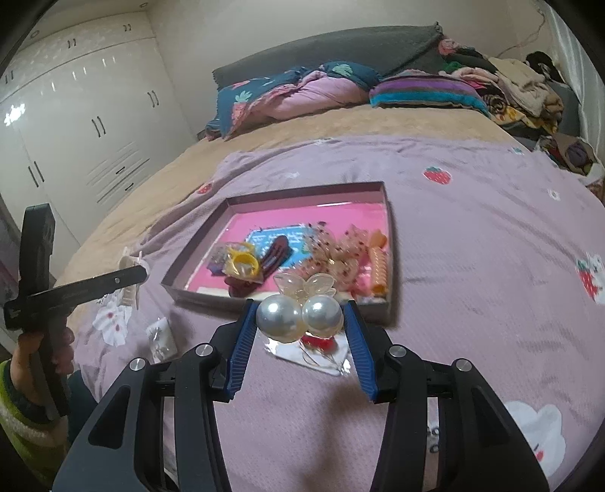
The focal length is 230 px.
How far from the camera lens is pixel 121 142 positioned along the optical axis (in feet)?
5.340

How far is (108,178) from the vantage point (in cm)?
157.5

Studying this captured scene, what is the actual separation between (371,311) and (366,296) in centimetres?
4.1

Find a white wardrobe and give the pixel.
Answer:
(83, 125)

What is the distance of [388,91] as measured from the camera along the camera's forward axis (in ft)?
2.911

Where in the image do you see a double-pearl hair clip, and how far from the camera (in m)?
[299,312], 0.110 m

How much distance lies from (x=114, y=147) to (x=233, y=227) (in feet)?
7.424

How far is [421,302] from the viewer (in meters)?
0.215

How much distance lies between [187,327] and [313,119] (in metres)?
1.083

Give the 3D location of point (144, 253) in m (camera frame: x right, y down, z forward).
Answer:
(-0.353, 0.011, 0.442)

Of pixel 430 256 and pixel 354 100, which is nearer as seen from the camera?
pixel 430 256

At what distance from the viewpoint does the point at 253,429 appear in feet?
0.529

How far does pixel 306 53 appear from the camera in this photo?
1463 millimetres

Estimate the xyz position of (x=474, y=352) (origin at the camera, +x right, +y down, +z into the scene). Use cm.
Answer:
(16.1, 9.6, 15.4)

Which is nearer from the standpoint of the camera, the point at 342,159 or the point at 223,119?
the point at 342,159

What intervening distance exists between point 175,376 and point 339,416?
0.510 ft

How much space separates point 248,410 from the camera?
0.177 metres

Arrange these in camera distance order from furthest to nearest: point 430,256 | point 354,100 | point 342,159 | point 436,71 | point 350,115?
point 436,71, point 354,100, point 350,115, point 342,159, point 430,256

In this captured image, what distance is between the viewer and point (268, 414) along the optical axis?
0.171m
